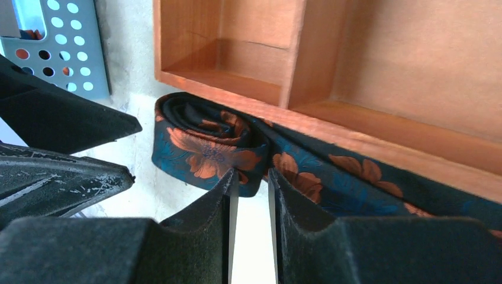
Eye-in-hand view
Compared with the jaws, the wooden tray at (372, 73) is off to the right.
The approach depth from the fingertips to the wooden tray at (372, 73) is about 0.020m.
